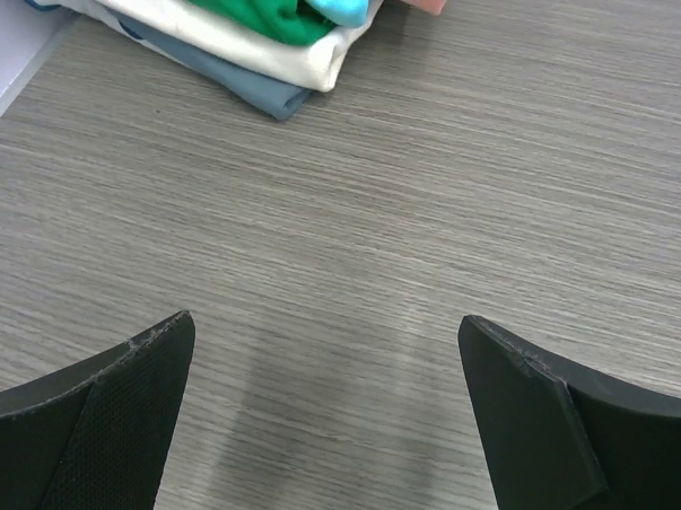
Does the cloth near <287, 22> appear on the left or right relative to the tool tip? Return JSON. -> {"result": "left"}
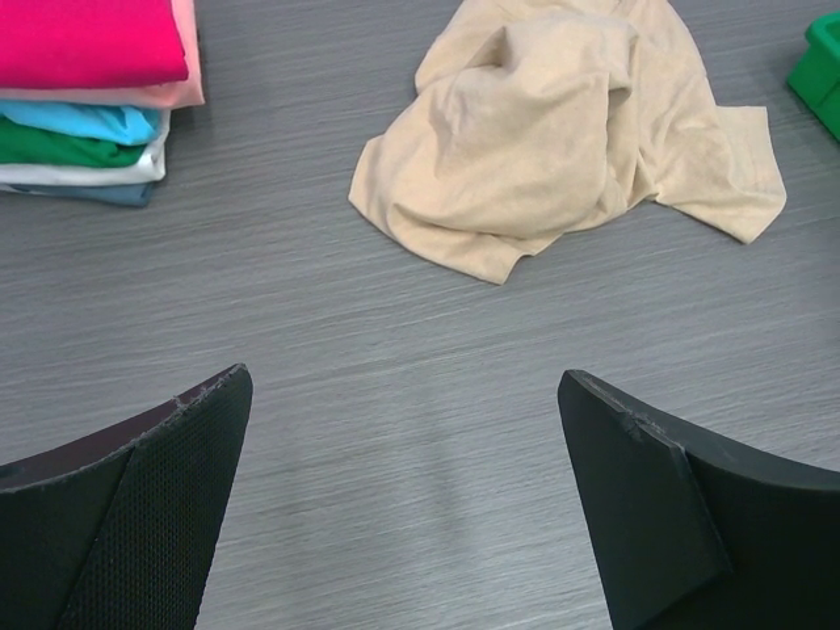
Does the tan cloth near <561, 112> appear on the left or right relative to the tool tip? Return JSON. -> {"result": "right"}
